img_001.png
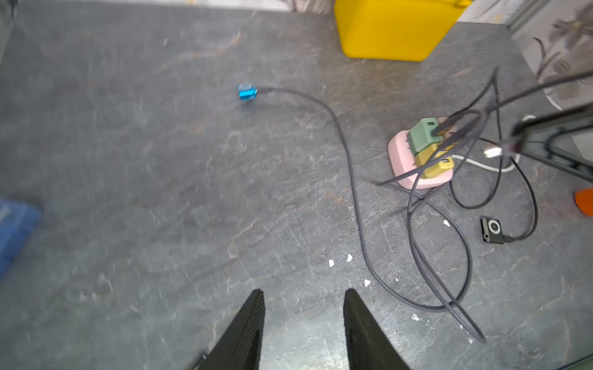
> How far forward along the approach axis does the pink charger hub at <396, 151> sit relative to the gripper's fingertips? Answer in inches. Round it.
11 inches in the pointing direction.
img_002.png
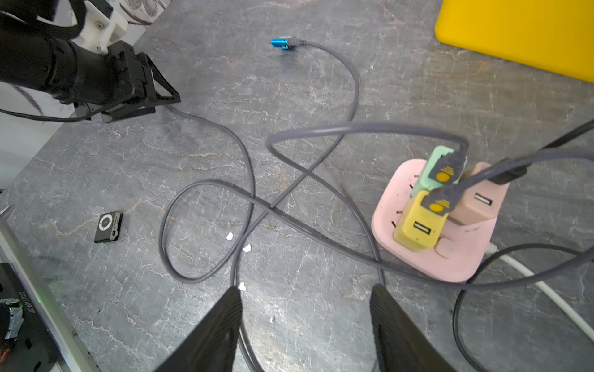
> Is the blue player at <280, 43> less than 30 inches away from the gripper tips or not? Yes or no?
yes
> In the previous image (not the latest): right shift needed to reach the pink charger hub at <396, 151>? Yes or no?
yes
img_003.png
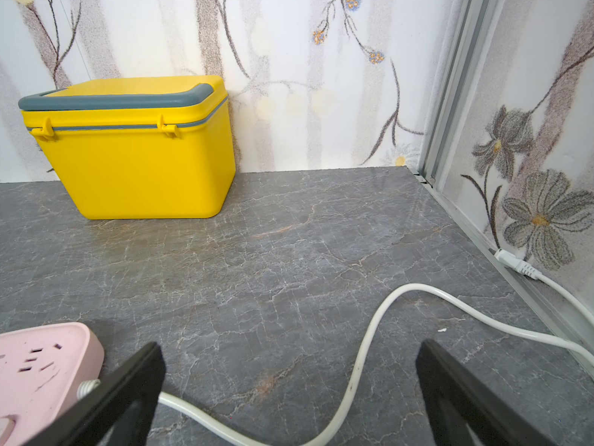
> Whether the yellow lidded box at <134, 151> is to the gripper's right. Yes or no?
no
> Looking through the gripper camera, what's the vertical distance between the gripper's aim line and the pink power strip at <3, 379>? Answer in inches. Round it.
Estimate: 3 inches down.
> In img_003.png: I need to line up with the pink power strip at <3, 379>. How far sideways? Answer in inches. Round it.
About 8 inches to the left, I think.
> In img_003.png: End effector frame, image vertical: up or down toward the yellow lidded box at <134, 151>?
I'd say up.
